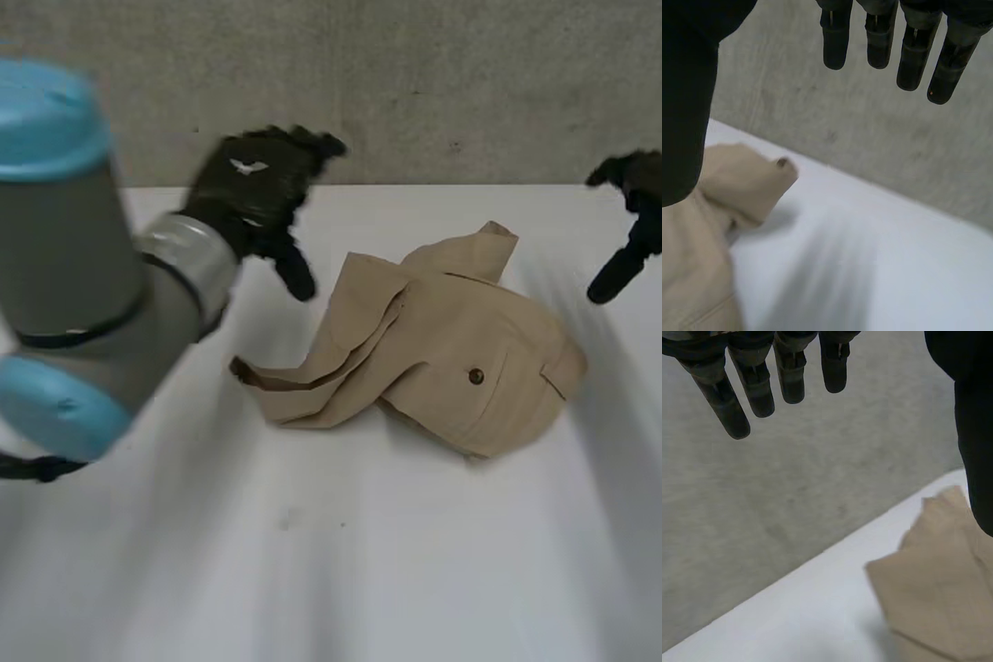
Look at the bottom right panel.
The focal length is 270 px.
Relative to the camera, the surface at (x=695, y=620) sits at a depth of 57.2 centimeters.
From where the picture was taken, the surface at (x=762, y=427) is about 62.6 centimeters away.
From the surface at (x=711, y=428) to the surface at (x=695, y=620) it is 40.1 centimeters.
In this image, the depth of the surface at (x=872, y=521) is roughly 76.1 centimeters.
